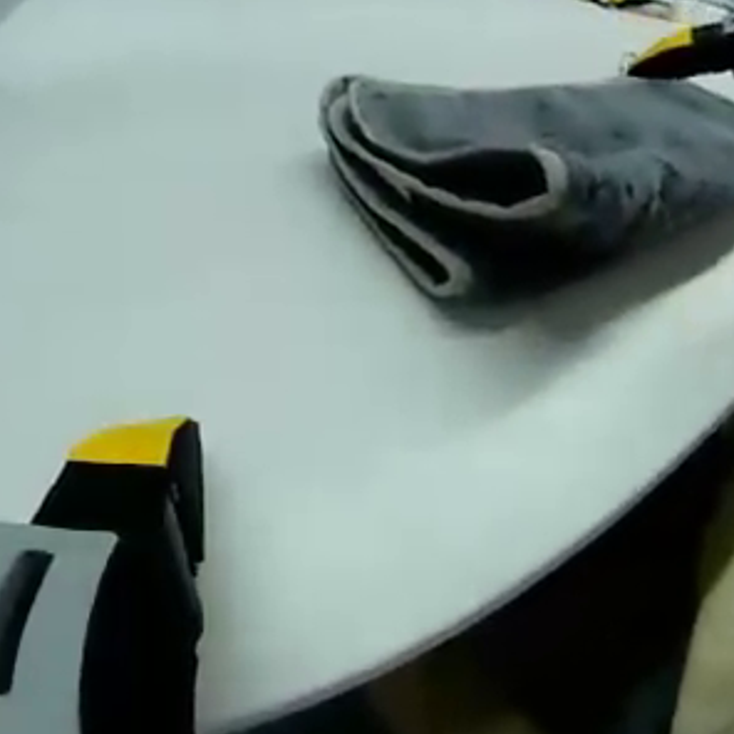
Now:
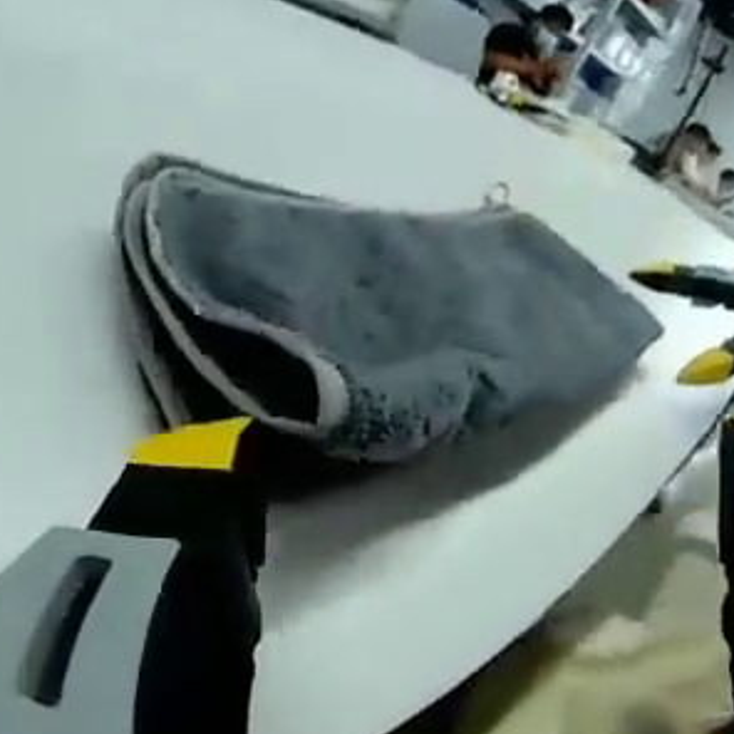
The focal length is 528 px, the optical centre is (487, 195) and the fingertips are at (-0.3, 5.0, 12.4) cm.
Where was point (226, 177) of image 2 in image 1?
[400, 84]
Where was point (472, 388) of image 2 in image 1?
[660, 171]
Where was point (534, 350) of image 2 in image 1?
[698, 159]
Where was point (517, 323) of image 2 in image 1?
[677, 144]
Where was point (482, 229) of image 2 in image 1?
[624, 87]
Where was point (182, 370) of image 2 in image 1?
[419, 208]
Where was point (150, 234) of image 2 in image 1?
[359, 125]
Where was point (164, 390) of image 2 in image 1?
[410, 228]
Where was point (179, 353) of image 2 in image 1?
[414, 196]
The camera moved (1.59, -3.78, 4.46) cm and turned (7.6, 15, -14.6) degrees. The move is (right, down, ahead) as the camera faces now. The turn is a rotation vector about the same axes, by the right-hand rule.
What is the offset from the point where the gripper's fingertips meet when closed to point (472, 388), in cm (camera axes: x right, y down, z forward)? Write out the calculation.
Match in image 1: (660, 171)
Lens distortion: small
Corrected for the turn = (660, 171) rotated by (-7.6, -15, 14.6) degrees = (510, 266)
Parallax in y = 266 − 388 = -122 px
Pixels from centre = 266 − 195 = 71 px
Depth = (focal length × move down − pixels from centre × move ahead) / parallax = (528 × (-3.78) − 71 × 4.46) / (-122) = (-1995.84 − 316.66) / (-122) = -2312.5 / (-122) = 19.0 cm
Right of the camera ≈ -0.6 cm
Down from the camera ≈ 7.3 cm
From the fingertips = (right, down, depth) − fingertips = (-0.6, 7.3, 19.0) − (-0.3, 5.0, 12.4) = (-0.3, 2.3, 6.6) cm
Between the fingers? no
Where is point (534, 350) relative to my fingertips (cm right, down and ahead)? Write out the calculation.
Match in image 1: (698, 159)
Lens distortion: small
Corrected for the turn = (698, 159) rotated by (-7.6, -15, 14.6) degrees = (545, 263)
Parallax in y = 263 − 350 = -87 px
Pixels from centre = 263 − 195 = 68 px
Depth = (focal length × move down − pixels from centre × move ahead) / parallax = (528 × (-3.78) − 68 × 4.46) / (-87) = (-1995.84 − 303.28) / (-87) = -2299.12 / (-87) = 26.4 cm
Right of the camera ≈ 2.4 cm
Down from the camera ≈ 8.0 cm
From the fingertips = (right, down, depth) − fingertips = (2.4, 8.0, 26.4) − (-0.3, 5.0, 12.4) = (2.7, 3.0, 14.0) cm
Between the fingers? no
